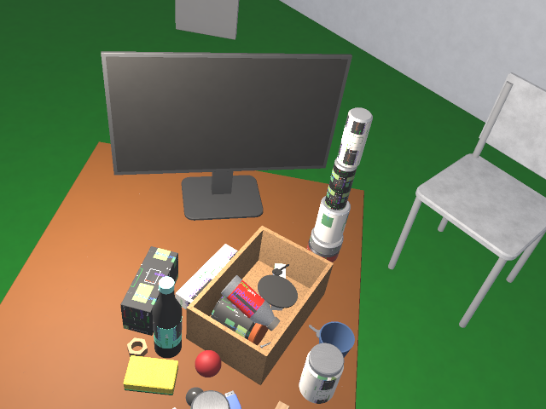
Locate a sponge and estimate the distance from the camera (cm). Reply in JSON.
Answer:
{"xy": [151, 375], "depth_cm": 117.1}

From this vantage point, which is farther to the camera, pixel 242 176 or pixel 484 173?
pixel 484 173

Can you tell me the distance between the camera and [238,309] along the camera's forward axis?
4.066 feet

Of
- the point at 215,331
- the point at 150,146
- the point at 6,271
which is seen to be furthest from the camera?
the point at 6,271

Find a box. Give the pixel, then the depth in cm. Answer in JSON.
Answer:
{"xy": [148, 290], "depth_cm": 124.5}

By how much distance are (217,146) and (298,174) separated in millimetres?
1423

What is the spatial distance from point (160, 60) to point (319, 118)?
1.421ft

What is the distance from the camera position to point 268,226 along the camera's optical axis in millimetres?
1553

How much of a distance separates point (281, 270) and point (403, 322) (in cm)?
112.4

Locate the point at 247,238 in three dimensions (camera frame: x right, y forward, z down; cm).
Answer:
(-6.7, 151.3, 9.0)

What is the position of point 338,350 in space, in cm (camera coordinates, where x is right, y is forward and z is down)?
(13.3, 115.3, 29.9)

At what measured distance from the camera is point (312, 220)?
1590mm

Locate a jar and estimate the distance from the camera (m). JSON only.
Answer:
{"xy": [322, 373], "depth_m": 1.115}

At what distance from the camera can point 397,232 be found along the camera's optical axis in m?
2.654

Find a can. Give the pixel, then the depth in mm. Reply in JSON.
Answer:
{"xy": [339, 187], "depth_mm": 1309}

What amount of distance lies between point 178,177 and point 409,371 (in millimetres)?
1165

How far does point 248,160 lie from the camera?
152.3cm

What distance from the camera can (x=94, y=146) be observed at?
284.0 cm

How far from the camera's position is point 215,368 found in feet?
3.882

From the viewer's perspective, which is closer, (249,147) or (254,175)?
(249,147)

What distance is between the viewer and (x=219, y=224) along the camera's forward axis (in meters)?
1.537
